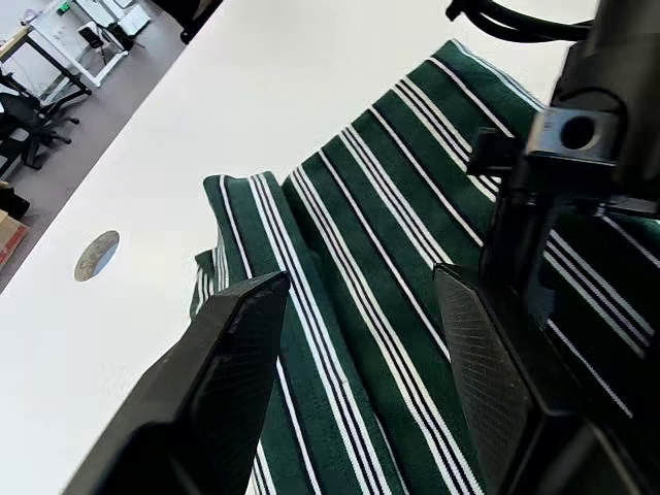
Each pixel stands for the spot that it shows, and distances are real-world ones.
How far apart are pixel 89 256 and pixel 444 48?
0.366 metres

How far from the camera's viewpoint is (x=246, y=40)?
1.320 feet

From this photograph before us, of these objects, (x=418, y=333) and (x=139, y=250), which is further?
(x=139, y=250)

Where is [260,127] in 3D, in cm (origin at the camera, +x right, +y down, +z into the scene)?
(-7.8, -13.4, 30.2)

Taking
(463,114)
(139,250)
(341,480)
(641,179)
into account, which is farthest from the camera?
(139,250)

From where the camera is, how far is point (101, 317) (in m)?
0.260

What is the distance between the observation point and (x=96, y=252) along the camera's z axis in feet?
1.022

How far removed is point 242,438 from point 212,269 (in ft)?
0.569

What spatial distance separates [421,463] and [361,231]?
0.390 ft

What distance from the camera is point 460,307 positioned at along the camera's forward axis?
83 mm

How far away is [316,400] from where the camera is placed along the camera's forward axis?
0.484 ft

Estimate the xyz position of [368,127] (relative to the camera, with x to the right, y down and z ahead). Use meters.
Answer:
(0.020, -0.096, 0.217)

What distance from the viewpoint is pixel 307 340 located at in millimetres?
160

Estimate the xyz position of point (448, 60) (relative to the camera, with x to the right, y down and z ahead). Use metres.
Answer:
(0.072, -0.137, 0.209)

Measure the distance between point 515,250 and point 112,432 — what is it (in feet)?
0.328

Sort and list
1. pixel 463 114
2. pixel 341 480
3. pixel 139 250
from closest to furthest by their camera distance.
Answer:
pixel 341 480
pixel 463 114
pixel 139 250

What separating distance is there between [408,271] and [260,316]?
10.5 cm

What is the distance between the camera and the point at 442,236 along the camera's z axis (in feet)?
0.542

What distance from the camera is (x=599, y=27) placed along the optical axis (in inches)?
3.09

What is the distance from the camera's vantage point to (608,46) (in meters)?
0.075

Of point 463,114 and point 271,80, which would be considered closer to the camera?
point 463,114
